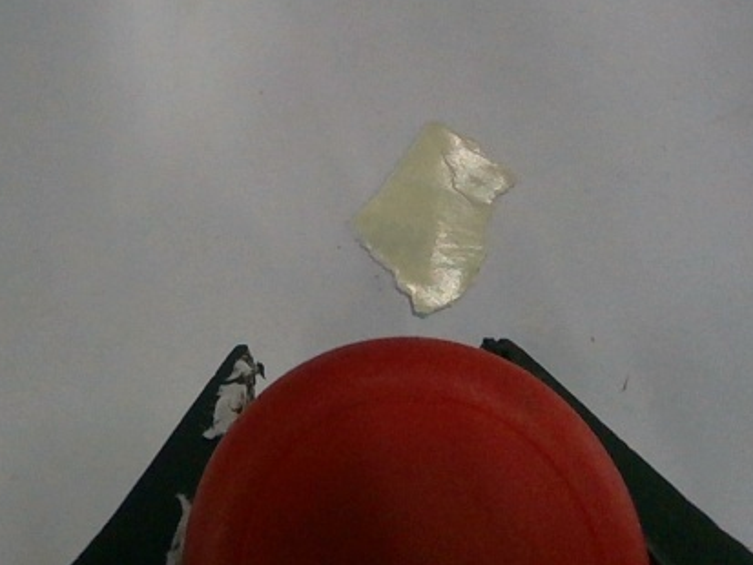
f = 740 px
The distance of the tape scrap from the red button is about 9 cm.
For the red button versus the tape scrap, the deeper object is the tape scrap.
